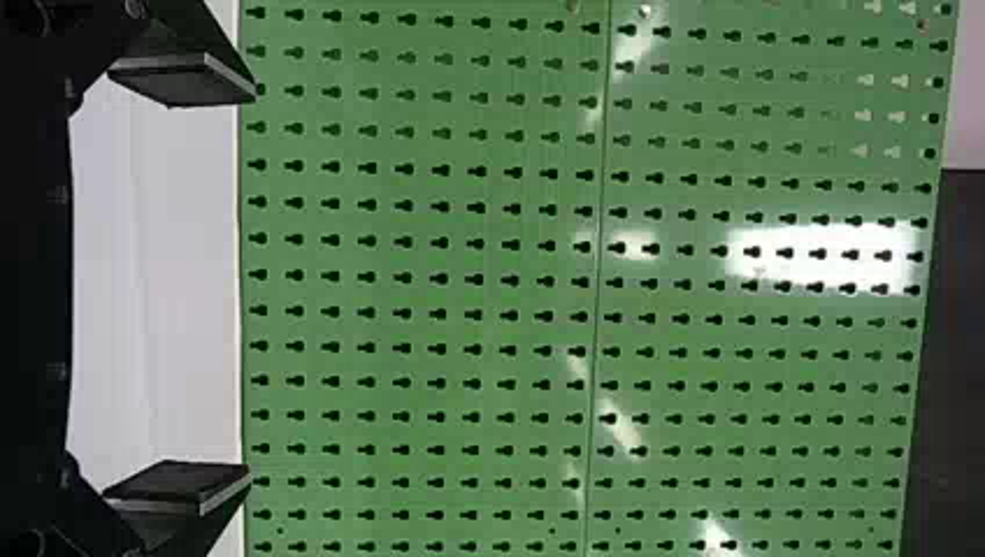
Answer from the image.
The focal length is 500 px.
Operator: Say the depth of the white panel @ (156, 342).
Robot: 566 millimetres
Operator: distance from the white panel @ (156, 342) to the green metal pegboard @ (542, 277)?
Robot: 480 millimetres
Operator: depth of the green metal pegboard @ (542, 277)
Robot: 706 millimetres
